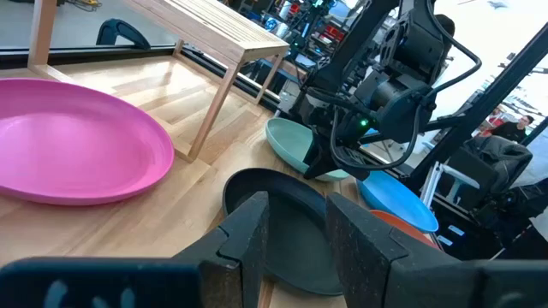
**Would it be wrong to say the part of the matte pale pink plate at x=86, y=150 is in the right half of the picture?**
yes

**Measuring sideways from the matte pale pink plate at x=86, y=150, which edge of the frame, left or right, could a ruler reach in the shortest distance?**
left

